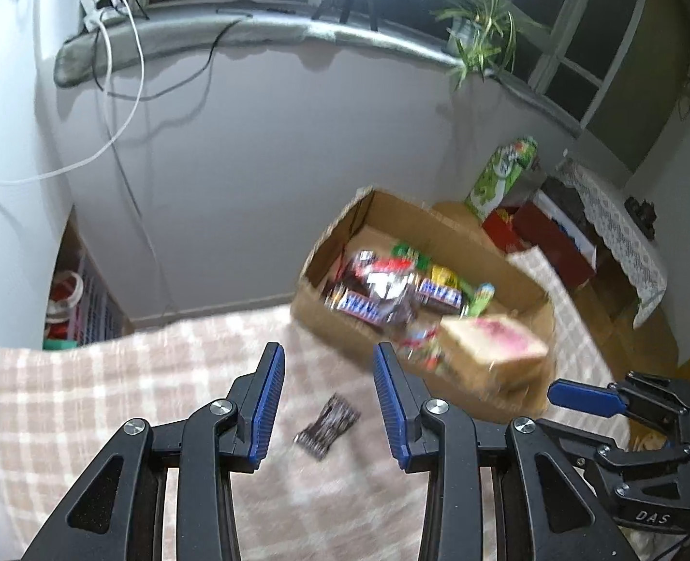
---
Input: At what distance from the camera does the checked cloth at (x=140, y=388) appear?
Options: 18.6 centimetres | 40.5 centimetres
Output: 18.6 centimetres
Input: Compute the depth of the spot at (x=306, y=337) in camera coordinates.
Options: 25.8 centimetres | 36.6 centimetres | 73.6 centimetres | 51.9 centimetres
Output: 25.8 centimetres
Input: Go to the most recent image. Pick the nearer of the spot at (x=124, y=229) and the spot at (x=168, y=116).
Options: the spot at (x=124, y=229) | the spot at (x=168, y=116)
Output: the spot at (x=168, y=116)
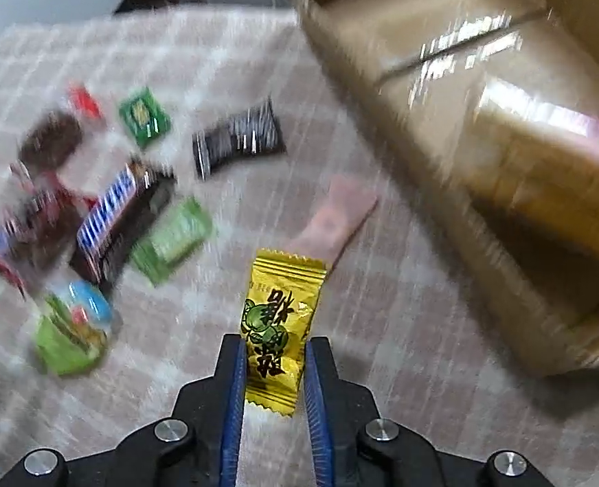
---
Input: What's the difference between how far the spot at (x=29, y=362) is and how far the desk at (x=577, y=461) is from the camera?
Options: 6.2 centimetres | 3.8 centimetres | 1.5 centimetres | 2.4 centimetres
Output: 6.2 centimetres
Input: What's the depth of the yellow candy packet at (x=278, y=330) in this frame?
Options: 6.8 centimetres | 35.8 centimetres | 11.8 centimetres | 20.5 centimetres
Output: 11.8 centimetres
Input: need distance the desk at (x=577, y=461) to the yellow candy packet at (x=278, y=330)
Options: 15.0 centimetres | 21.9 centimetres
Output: 15.0 centimetres
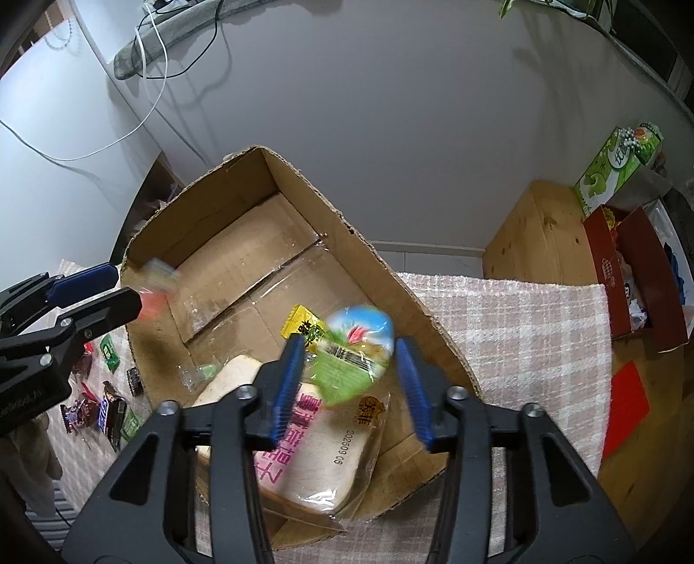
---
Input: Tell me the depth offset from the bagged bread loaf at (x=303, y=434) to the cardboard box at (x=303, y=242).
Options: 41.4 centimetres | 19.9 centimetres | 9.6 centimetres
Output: 9.6 centimetres
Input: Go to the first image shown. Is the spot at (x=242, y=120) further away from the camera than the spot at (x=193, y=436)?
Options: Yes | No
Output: Yes
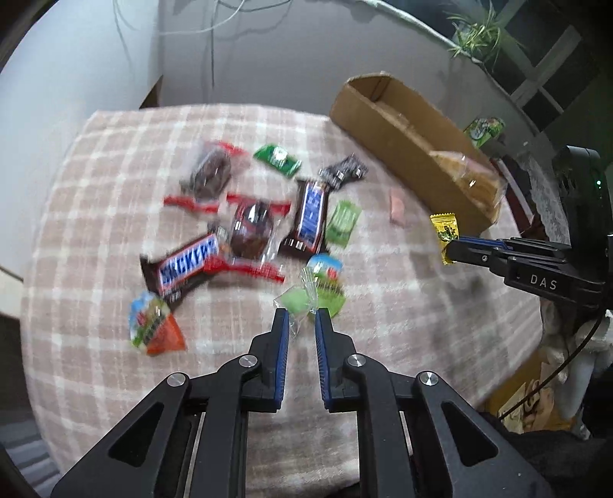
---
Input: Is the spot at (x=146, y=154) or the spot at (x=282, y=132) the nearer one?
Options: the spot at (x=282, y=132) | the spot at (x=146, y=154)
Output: the spot at (x=146, y=154)
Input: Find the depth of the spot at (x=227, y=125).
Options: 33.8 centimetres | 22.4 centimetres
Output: 22.4 centimetres
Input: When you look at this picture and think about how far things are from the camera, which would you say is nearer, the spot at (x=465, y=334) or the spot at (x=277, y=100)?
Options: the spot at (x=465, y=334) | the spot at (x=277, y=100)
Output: the spot at (x=465, y=334)
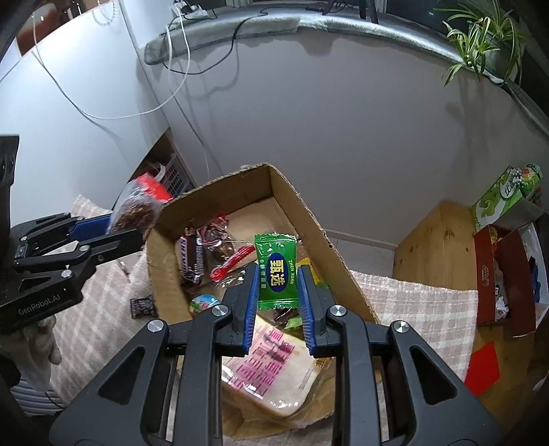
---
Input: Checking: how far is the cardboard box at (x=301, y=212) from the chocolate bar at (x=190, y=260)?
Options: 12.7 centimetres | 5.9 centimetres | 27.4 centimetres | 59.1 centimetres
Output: 12.7 centimetres
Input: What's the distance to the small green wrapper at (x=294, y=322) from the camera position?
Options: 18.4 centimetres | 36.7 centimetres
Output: 18.4 centimetres
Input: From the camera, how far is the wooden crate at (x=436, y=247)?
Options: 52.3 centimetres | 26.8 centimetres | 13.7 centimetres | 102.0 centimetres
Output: 52.3 centimetres
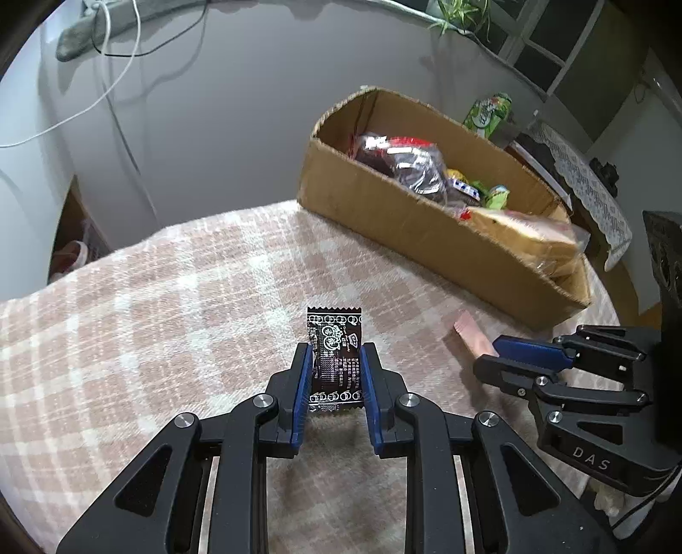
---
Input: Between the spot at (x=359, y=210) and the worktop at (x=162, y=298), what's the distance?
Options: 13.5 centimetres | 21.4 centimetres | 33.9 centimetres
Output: 13.5 centimetres
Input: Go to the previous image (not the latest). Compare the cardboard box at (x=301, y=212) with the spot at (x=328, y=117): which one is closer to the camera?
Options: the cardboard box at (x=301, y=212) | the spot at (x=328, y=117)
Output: the cardboard box at (x=301, y=212)
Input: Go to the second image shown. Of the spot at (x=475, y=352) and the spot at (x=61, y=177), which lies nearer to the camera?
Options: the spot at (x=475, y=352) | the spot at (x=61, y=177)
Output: the spot at (x=475, y=352)
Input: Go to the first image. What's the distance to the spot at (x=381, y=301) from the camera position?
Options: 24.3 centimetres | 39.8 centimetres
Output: 24.3 centimetres
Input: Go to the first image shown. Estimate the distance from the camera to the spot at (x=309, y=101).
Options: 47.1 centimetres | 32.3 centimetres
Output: 47.1 centimetres
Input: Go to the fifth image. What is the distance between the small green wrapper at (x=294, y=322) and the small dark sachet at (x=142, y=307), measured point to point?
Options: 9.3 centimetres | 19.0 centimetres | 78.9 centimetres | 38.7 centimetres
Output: 19.0 centimetres
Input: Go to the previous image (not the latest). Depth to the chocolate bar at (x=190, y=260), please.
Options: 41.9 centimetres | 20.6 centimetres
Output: 20.6 centimetres
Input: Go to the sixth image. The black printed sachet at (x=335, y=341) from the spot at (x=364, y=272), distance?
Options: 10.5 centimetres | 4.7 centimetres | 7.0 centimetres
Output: 7.0 centimetres
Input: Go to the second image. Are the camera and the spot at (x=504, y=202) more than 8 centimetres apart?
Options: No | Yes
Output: Yes
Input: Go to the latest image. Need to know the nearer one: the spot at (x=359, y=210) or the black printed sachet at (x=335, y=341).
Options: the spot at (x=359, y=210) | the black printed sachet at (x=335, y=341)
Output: the black printed sachet at (x=335, y=341)
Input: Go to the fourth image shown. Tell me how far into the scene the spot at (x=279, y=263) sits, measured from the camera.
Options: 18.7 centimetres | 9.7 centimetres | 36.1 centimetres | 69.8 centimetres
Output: 18.7 centimetres
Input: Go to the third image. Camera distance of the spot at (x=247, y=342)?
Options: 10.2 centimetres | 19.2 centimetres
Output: 19.2 centimetres
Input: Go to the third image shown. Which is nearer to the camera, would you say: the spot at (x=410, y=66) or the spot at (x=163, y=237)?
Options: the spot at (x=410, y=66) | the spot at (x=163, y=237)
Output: the spot at (x=163, y=237)
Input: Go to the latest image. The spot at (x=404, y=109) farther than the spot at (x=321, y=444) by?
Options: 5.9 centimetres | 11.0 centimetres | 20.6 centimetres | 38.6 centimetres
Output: 11.0 centimetres
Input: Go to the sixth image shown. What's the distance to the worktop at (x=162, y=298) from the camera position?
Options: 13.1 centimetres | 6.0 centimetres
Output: 13.1 centimetres
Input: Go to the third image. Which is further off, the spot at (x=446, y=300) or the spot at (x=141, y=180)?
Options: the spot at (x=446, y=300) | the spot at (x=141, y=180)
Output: the spot at (x=141, y=180)
